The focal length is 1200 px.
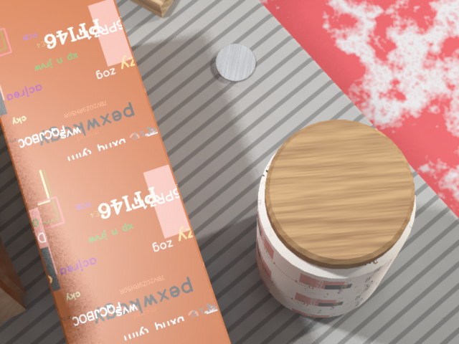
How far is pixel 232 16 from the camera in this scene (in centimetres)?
70.1

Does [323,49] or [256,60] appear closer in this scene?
[256,60]

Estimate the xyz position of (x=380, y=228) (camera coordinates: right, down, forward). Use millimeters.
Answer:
(65, 24, 517)

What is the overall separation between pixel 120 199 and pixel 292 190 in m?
0.07

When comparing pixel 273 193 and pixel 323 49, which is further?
pixel 323 49

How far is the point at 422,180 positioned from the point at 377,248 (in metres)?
0.17

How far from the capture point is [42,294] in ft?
2.16

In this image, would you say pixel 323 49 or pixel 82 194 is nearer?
pixel 82 194

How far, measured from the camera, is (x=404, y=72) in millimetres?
1339

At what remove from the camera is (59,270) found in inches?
19.72

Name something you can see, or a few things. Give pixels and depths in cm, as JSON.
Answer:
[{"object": "jar", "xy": [332, 216], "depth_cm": 51.8}]

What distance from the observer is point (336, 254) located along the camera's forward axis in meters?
0.51

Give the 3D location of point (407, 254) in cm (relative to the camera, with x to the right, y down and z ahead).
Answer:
(9.8, 4.6, 66.3)

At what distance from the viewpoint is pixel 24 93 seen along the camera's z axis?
0.52 meters

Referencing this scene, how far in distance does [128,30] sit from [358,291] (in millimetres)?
219

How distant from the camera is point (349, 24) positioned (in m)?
1.35

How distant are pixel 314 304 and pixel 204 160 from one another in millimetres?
116

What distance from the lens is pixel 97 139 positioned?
51.5 cm
